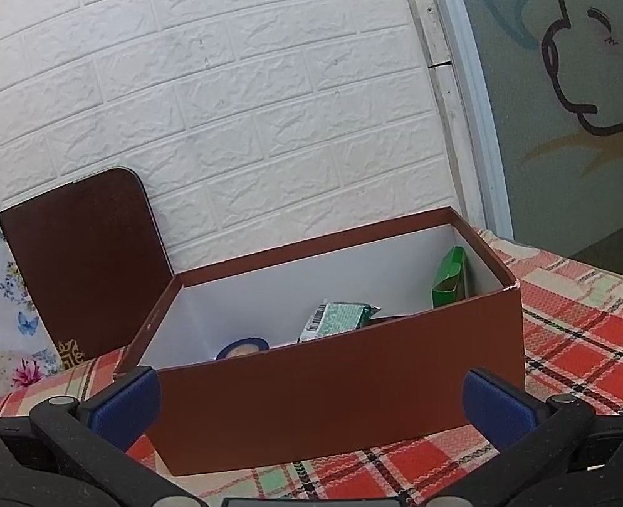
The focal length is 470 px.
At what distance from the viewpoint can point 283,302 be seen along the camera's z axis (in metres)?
0.47

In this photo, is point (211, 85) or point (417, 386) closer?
point (417, 386)

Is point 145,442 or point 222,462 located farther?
point 145,442

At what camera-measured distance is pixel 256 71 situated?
0.63 meters

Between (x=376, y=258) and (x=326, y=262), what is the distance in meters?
0.05

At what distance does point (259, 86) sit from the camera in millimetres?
635

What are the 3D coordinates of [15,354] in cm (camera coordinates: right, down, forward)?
(-43.1, 14.5, 56.4)

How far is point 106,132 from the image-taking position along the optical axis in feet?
1.91

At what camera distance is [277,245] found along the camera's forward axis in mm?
689

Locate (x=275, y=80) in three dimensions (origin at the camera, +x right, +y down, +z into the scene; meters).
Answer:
(-0.053, -0.251, 0.641)

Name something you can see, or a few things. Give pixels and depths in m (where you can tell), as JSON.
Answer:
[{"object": "green packet", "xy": [338, 319], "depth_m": 0.405}, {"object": "green carton", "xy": [451, 278], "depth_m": 0.379}, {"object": "dark red cardboard box", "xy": [341, 403], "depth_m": 0.296}, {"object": "blue tape roll", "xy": [242, 348]}]

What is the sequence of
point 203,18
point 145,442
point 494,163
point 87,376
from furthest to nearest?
point 494,163, point 203,18, point 87,376, point 145,442

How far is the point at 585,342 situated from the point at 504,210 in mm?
475

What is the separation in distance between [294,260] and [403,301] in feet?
0.39

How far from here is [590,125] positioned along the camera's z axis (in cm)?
82.6

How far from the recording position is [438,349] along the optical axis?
10.99 inches

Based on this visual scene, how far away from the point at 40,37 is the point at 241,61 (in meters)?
0.30

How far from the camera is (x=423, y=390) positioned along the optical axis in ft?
0.96
